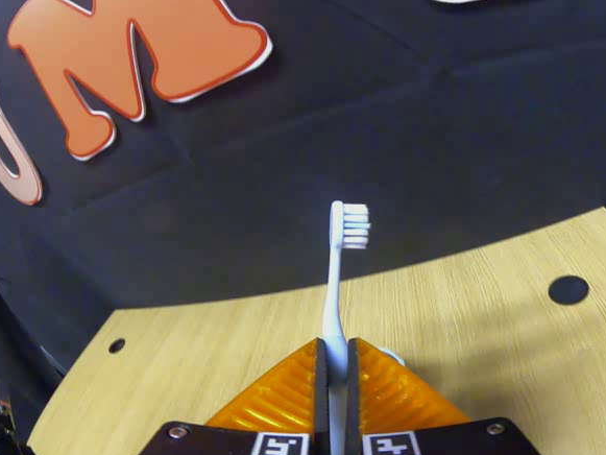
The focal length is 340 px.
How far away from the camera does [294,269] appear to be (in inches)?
20.33

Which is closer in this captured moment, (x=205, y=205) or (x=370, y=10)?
(x=370, y=10)

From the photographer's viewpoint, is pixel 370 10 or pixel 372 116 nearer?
pixel 370 10

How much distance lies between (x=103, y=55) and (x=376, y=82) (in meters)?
0.33

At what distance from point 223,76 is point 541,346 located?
0.47m

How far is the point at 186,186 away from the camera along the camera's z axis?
0.42m

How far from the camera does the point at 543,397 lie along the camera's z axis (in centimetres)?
21.5

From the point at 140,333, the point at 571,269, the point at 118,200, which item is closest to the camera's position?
the point at 571,269

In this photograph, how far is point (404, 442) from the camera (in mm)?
61

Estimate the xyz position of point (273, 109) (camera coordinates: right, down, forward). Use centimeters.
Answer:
(-3.3, -14.2, 33.5)

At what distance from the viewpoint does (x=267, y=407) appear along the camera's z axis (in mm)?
87

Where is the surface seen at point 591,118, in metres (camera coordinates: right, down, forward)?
(0.351, -0.143, 0.273)

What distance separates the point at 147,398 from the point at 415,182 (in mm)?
528

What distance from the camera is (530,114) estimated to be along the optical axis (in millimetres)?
293

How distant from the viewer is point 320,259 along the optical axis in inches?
19.42

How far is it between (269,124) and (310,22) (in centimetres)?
13.3

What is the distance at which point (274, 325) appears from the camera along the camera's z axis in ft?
1.61

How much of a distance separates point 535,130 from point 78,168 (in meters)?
0.63

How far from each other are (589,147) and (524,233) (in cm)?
17.4

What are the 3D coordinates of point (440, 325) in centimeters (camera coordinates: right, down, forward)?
(16.0, 13.5, 36.0)

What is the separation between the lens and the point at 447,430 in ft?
0.21

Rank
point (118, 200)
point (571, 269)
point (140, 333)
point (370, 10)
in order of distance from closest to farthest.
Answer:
point (370, 10) → point (571, 269) → point (118, 200) → point (140, 333)

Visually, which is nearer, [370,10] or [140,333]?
[370,10]
